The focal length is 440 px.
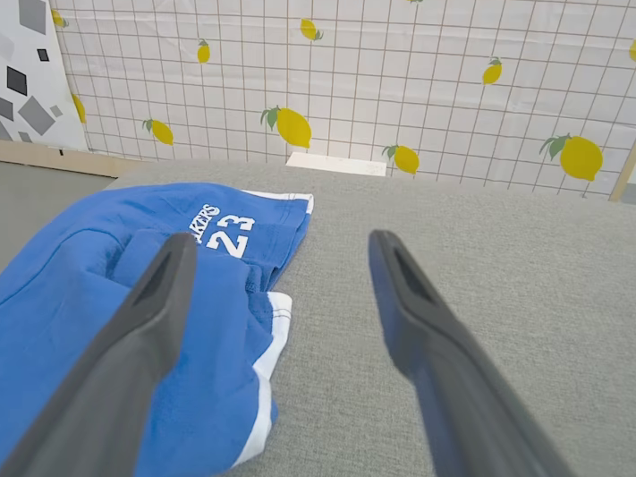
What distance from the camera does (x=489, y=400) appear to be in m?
0.068

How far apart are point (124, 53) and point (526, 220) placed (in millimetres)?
906

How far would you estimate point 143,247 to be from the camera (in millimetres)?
246

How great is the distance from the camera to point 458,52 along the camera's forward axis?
834 mm

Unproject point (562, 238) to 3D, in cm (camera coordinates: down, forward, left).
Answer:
(-0.1, 39.0, -20.3)

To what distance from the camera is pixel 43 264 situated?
0.252 metres

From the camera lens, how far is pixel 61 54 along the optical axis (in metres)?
0.946

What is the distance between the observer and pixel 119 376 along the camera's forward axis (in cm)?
6.9

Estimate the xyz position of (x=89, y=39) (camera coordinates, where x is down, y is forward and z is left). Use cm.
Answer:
(-45.9, 91.9, 52.5)

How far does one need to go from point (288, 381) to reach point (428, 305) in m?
0.188

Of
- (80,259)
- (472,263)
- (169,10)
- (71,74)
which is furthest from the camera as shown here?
(71,74)

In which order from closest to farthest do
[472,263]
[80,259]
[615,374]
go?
[80,259], [615,374], [472,263]

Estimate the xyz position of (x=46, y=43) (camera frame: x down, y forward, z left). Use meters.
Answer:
(-0.465, 0.933, 0.644)

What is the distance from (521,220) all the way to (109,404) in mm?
412

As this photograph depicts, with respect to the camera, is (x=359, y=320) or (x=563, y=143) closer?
(x=359, y=320)

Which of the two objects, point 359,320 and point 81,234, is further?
point 359,320

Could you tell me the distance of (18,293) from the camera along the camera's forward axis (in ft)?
0.806

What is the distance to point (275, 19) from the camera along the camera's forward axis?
2.764ft

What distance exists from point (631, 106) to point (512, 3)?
0.297m

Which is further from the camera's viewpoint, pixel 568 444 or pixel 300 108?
pixel 300 108

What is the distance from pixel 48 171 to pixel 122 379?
1.349 meters

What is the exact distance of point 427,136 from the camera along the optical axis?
93.9 cm

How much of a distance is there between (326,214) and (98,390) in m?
0.343
